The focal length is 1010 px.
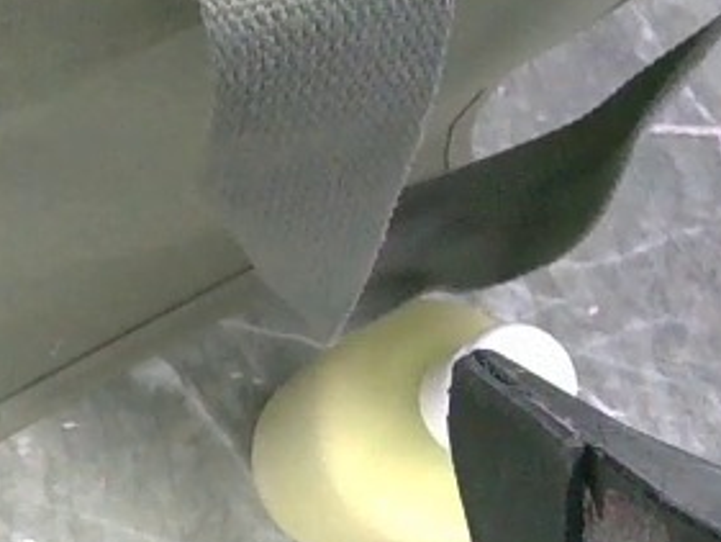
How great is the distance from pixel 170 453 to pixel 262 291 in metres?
0.079

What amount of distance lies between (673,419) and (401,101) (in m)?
0.347

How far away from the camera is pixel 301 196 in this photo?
0.179 metres

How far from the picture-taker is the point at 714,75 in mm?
537

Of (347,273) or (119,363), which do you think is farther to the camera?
(119,363)

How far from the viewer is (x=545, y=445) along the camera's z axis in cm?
11.6

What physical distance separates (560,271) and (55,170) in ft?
1.034

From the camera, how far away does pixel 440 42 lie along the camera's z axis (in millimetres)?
154

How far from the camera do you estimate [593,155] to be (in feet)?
0.927

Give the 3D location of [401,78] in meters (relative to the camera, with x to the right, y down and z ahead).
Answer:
(0.006, -0.029, 0.155)

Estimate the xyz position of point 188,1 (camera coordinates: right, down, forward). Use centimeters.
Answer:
(-2.5, -3.9, 14.2)

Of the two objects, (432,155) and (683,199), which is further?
(683,199)

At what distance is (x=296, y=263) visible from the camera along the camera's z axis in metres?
0.205

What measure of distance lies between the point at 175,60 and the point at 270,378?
0.265 meters

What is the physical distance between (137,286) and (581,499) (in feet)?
0.853

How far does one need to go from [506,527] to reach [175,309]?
29.6 centimetres

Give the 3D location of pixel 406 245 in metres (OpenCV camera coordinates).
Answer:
(0.012, -0.007, 0.294)

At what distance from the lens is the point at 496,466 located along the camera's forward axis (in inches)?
5.23

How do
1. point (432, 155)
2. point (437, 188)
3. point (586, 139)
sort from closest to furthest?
point (586, 139), point (437, 188), point (432, 155)

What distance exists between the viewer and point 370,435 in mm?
298

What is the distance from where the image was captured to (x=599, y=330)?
472 millimetres

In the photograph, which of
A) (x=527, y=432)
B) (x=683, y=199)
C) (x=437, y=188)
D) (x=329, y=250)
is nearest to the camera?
(x=527, y=432)

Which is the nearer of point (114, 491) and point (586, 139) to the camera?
point (586, 139)
